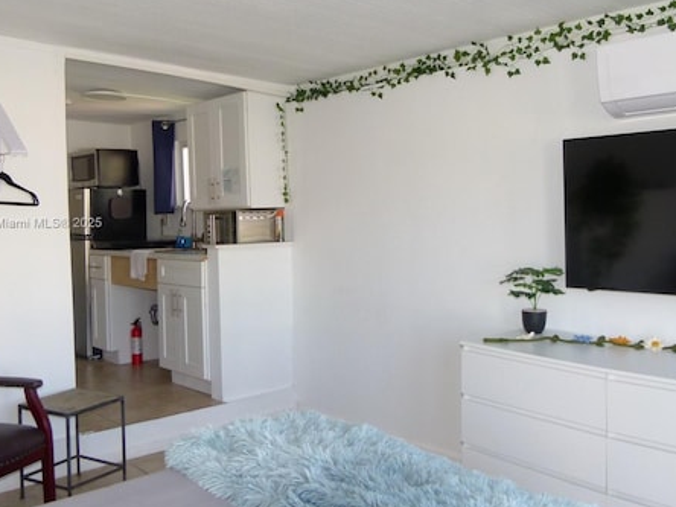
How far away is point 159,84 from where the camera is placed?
4.76 meters

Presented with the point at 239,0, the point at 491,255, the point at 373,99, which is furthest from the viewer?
the point at 373,99

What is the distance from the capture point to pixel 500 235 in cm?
354

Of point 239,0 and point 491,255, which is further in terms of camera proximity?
point 491,255

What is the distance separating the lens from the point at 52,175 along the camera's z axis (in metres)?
3.81

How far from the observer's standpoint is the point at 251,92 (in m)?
4.76

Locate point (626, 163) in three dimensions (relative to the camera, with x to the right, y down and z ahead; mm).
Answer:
(1288, -400, 2872)

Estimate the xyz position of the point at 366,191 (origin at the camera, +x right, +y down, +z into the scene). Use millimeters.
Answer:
(186, -408, 4338)

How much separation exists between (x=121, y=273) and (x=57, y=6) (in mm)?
3169

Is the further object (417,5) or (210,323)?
(210,323)

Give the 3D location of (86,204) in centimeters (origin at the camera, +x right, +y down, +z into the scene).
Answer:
(-224, -44, 617)

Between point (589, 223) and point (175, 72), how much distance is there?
2.74 metres

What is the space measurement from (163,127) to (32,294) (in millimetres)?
2873

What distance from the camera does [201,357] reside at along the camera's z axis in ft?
15.7

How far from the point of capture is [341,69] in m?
4.28

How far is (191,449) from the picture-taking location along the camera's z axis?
87.4 inches

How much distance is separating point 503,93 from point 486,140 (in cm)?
27

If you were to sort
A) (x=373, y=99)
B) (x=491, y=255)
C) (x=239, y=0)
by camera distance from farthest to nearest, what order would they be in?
(x=373, y=99)
(x=491, y=255)
(x=239, y=0)

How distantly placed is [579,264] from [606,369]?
0.65 meters

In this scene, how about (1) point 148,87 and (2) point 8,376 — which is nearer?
(2) point 8,376

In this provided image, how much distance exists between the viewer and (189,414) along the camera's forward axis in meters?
4.38

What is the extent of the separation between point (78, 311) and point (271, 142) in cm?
269

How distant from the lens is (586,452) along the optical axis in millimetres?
2672
